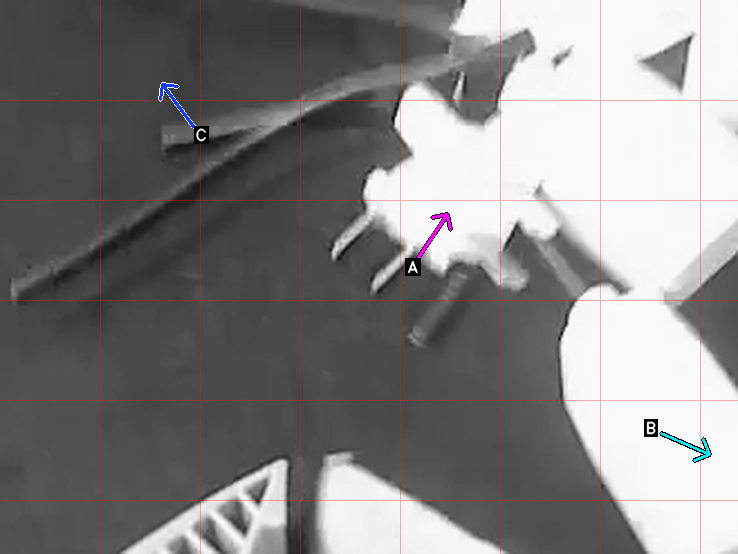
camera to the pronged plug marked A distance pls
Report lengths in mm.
211 mm
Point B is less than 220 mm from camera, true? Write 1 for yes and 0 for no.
1
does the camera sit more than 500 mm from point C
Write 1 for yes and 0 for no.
0
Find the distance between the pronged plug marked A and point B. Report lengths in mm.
76 mm
